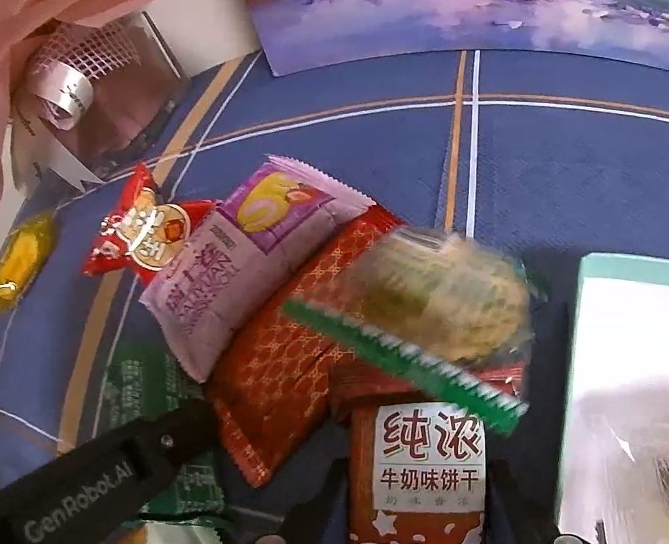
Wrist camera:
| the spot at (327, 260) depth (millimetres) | 168 |
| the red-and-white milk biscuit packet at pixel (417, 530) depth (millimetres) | 84 |
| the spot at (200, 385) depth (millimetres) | 163 |
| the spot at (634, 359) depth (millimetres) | 109 |
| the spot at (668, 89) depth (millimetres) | 174 |
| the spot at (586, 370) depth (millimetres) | 114 |
